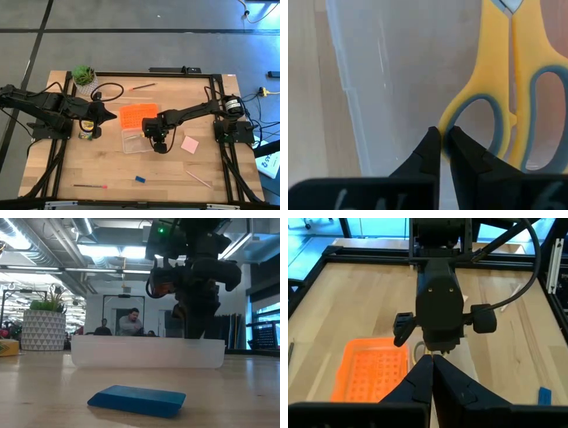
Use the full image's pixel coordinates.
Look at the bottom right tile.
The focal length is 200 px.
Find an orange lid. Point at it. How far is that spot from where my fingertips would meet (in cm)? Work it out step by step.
Where the fingertips would meet: at (432, 365), depth ≈ 11.0 cm
Orange lid: at (371, 368), depth ≈ 42.3 cm
Forward = object depth - fingertip depth = 42.3 - 11.0 = 31.3 cm
Right of the fingertips ≈ -10.0 cm
Down from the fingertips ≈ 6.2 cm
Straight-line distance = sqrt(forward^2 + right^2 + down^2) = sqrt(31.3^2 + (-10.0)^2 + 6.2^2) = 33.4 cm
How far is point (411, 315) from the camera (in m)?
0.385
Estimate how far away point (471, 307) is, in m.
0.361
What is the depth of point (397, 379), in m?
0.413
